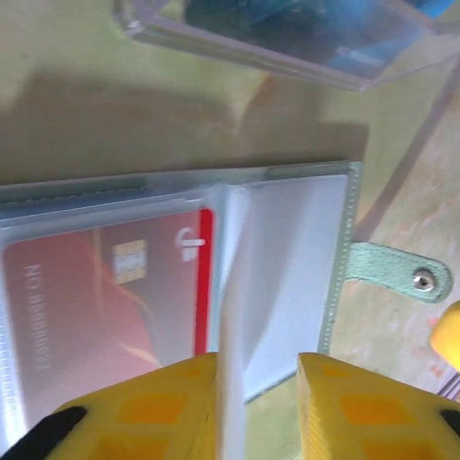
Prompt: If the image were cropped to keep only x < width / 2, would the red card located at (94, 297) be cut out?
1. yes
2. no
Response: 2

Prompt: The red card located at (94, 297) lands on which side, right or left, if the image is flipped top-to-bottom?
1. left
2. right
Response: 1

